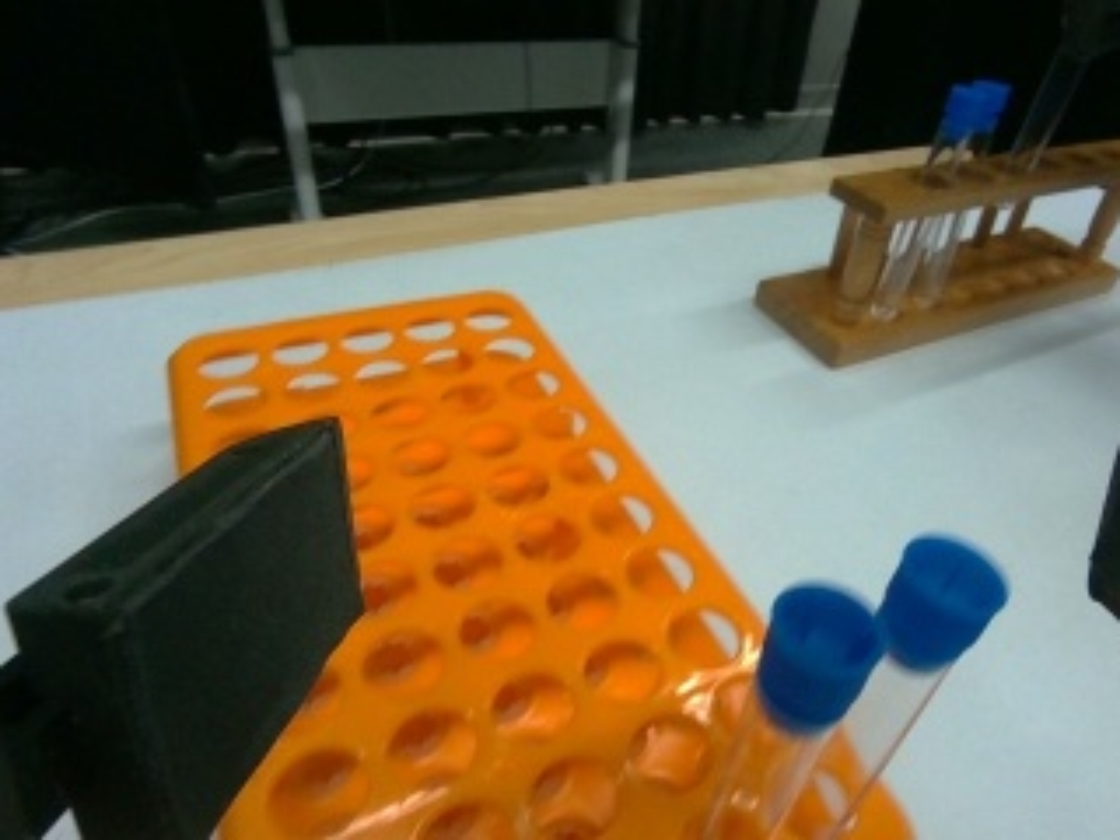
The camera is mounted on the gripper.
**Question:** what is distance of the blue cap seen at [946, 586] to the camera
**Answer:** Somewhere near 4.6 inches.

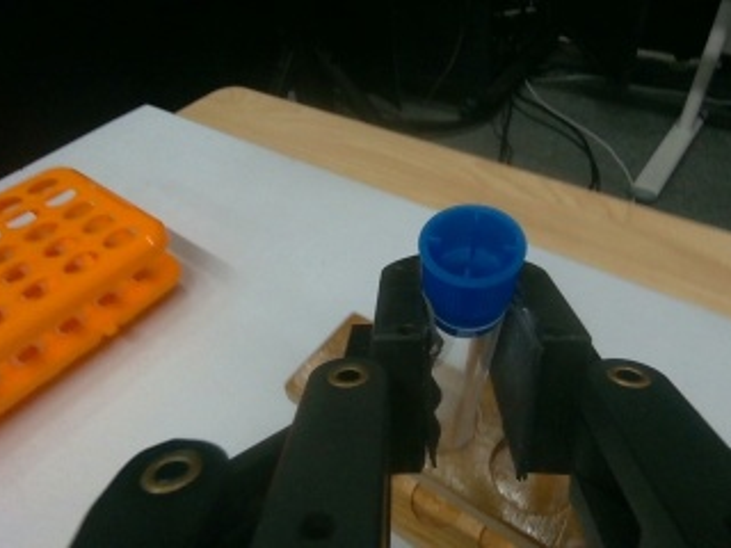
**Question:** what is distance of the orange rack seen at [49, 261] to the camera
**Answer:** Somewhere near 10.2 inches.

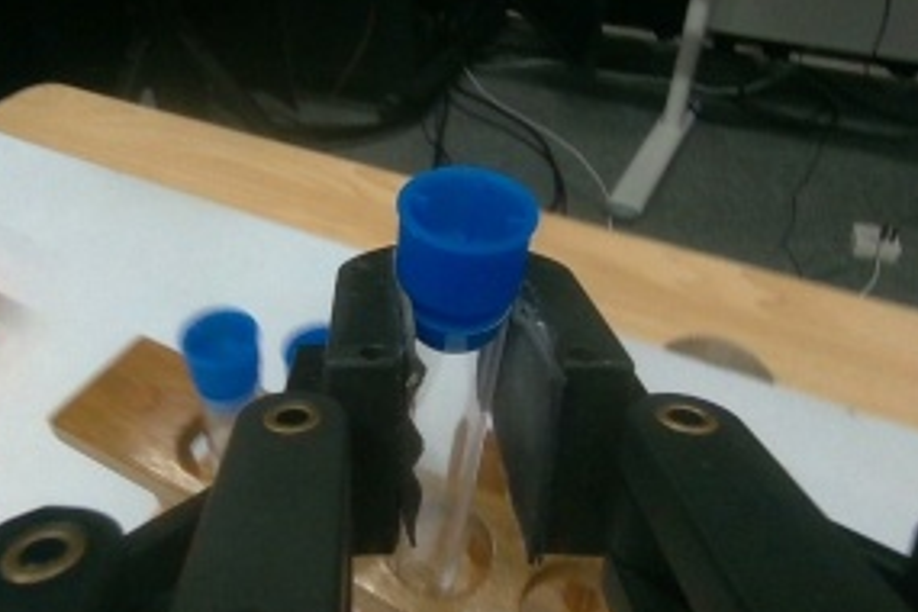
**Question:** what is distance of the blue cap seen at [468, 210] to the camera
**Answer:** Somewhere near 2.8 inches.

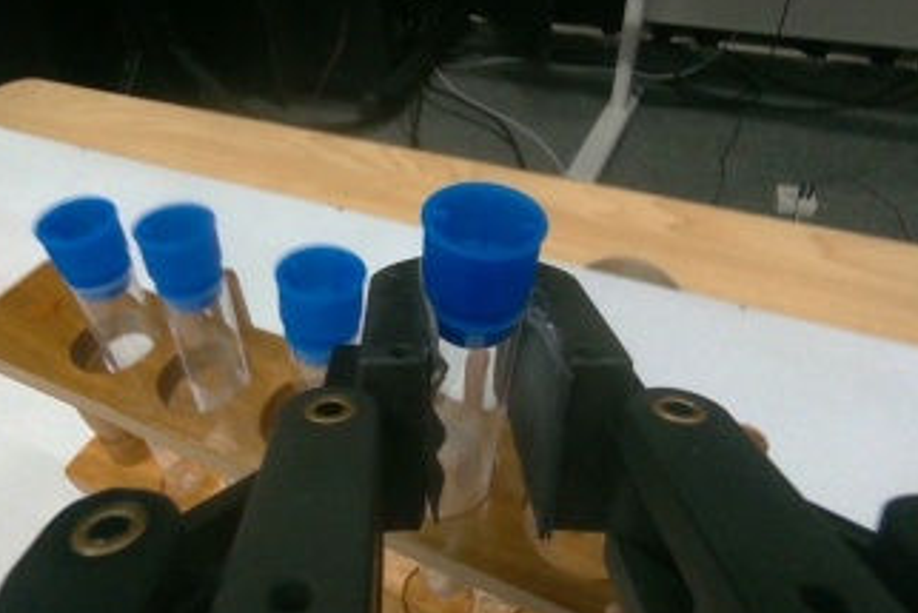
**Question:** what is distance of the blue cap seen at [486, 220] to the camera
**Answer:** Somewhere near 2.7 inches.

